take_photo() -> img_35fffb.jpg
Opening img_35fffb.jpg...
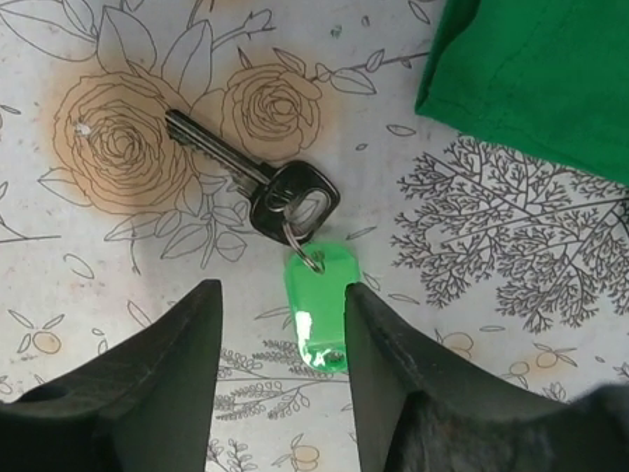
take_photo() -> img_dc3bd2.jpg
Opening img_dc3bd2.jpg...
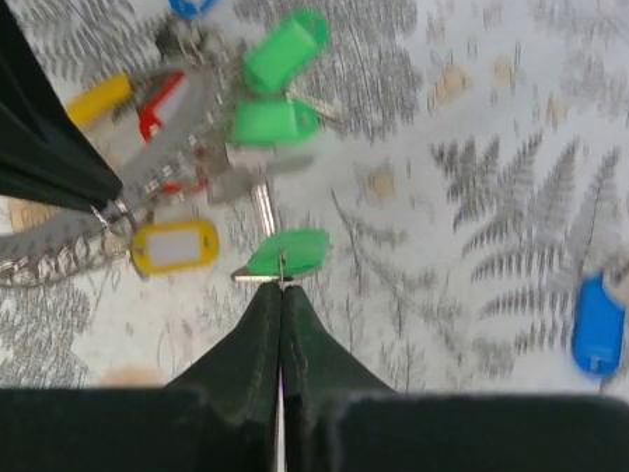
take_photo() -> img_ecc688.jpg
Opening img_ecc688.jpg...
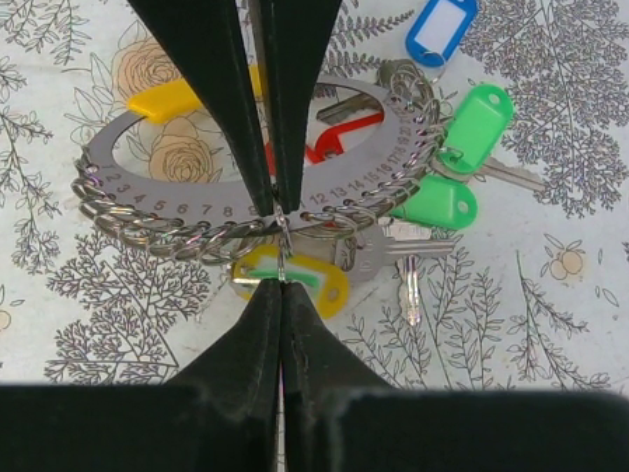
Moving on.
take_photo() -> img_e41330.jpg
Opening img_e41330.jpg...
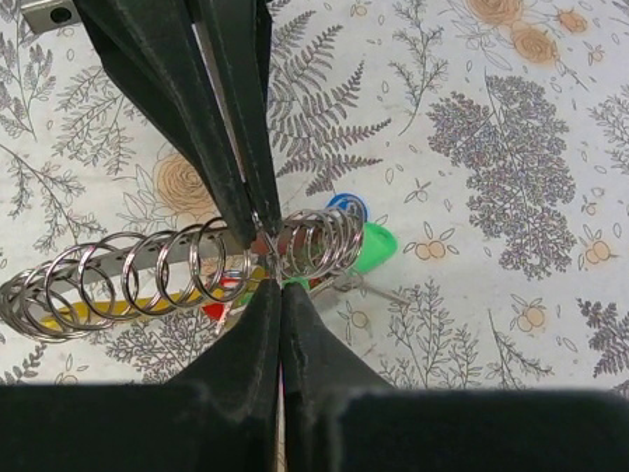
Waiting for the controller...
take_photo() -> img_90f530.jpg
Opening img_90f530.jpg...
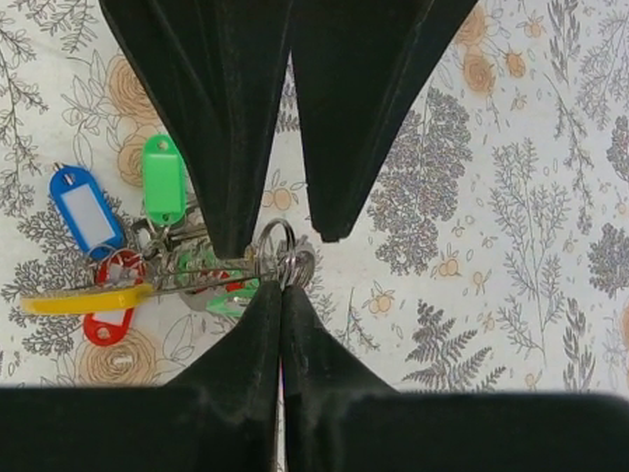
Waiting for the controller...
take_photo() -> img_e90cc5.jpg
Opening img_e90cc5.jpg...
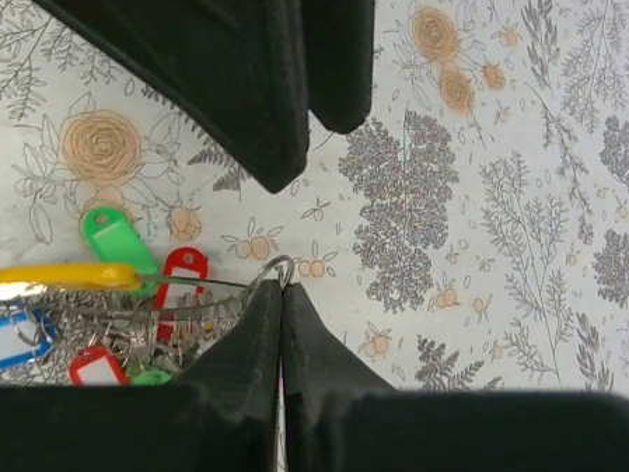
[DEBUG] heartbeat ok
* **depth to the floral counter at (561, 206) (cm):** 41.1
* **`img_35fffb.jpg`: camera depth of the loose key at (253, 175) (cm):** 15.0
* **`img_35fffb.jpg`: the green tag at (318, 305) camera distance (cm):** 16.5
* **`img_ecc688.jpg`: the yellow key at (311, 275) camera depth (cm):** 21.1
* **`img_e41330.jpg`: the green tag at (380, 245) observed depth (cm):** 28.0
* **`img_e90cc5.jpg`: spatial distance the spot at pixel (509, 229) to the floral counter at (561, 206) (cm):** 5.5
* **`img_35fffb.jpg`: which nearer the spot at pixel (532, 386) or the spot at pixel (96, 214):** spot at pixel (96, 214)
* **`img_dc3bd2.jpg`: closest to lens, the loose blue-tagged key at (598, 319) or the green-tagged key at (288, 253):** green-tagged key
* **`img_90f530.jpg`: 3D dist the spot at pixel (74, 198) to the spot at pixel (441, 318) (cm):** 24.1
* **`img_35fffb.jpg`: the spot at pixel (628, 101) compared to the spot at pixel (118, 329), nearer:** spot at pixel (628, 101)
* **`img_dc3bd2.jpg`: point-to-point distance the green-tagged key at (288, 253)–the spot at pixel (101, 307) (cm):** 15.0
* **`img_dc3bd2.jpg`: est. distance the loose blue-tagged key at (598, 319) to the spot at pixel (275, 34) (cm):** 20.3
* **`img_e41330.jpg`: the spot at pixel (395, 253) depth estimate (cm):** 29.1
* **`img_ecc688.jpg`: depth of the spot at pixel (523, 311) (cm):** 23.2
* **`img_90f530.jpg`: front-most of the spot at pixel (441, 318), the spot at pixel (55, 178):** spot at pixel (55, 178)
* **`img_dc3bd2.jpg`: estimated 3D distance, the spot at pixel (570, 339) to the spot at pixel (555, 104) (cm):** 11.3
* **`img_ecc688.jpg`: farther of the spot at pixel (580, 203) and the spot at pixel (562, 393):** spot at pixel (580, 203)
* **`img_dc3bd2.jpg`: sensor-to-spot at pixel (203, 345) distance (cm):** 26.4
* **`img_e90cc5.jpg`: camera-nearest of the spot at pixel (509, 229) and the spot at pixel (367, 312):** spot at pixel (367, 312)
